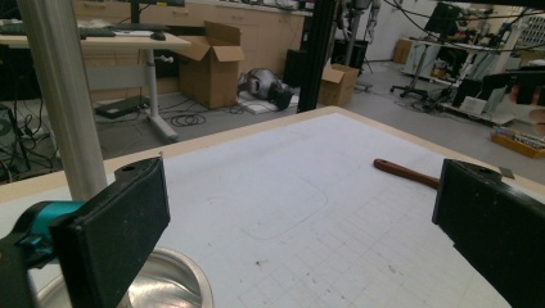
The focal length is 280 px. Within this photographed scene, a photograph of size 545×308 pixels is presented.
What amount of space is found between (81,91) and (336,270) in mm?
273

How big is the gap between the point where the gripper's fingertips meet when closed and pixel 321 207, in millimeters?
285

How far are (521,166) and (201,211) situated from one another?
2823 mm

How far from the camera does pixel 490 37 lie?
361.1 cm

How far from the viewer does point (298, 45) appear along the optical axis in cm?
338.0

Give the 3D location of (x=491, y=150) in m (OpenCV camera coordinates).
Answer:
(1.933, -0.029, 2.444)

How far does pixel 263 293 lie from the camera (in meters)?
0.261

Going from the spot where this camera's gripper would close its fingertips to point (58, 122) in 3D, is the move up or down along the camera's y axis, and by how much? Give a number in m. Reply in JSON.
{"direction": "up", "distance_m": 0.023}

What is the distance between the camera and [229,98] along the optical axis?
8.003 ft

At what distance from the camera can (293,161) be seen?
1.608 ft

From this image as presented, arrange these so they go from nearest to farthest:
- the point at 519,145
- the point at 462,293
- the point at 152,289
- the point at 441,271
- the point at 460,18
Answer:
the point at 152,289 < the point at 462,293 < the point at 441,271 < the point at 519,145 < the point at 460,18

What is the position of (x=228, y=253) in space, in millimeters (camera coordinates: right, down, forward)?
(-48, 106, 297)

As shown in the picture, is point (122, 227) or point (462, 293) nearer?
point (122, 227)

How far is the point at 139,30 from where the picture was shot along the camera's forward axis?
5.182 ft

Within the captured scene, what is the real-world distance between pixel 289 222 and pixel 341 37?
3.742 m

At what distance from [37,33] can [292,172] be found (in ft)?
1.223

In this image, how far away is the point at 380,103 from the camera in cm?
334.1

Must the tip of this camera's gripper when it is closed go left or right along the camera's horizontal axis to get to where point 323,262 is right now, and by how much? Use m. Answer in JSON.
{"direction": "right", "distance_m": 0.045}

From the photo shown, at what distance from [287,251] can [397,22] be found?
17.724 ft

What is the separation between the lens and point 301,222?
0.353m

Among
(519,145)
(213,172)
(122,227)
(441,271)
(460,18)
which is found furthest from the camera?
(460,18)

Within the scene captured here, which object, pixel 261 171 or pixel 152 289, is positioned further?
pixel 261 171

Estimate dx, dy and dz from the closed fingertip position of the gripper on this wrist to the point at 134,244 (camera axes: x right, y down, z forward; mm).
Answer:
(-44, 15, -44)

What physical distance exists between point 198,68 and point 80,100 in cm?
234.2

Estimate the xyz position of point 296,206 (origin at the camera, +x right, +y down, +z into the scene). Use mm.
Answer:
(32, 71, 380)

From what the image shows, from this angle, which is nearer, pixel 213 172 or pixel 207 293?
pixel 207 293

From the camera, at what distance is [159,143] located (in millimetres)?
1788
